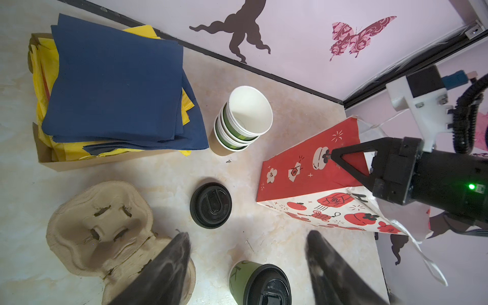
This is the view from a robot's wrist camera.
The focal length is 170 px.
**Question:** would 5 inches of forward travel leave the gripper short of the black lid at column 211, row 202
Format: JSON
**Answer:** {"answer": true}

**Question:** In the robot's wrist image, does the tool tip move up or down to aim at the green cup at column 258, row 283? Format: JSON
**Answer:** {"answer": "down"}

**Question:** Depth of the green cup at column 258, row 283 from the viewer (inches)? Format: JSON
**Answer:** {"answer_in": 10.7}

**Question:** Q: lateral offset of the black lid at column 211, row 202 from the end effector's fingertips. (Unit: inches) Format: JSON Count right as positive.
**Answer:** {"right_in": -2.8}

